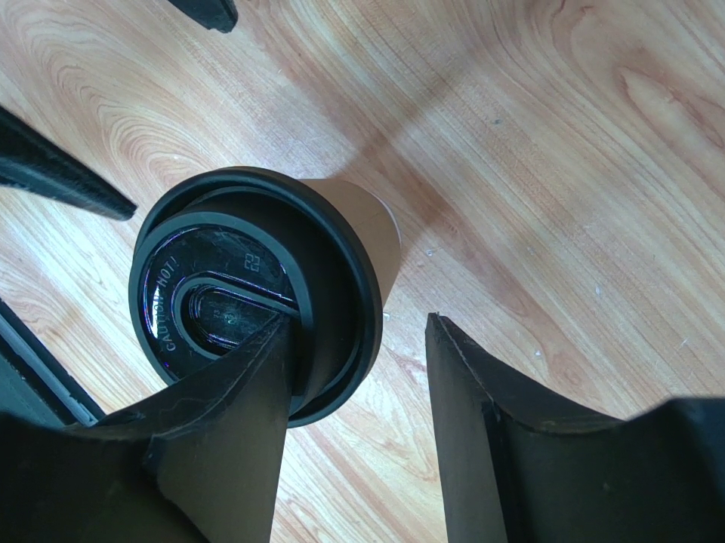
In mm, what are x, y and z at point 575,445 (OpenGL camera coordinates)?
(19, -16, -44)

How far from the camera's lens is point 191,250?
0.476 feet

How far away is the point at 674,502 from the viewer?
0.036m

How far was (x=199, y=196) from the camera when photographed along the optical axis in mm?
153

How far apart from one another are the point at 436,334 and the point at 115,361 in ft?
0.876

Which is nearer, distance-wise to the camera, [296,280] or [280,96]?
[296,280]

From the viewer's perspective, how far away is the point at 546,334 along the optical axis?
0.225 m

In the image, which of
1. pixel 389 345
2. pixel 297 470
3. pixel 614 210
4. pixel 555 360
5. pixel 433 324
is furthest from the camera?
pixel 297 470

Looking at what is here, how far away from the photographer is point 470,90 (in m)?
0.205

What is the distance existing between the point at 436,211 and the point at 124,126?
0.575 feet

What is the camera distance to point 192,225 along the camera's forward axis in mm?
141

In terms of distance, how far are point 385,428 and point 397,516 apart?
5.9cm

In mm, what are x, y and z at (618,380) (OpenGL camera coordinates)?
(117, -50, -221)

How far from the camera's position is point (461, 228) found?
223 millimetres

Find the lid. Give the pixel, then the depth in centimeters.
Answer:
[223,283], 14.3 centimeters

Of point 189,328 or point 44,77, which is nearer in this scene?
point 189,328

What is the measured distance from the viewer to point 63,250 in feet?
0.992

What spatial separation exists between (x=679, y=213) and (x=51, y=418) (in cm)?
41.0
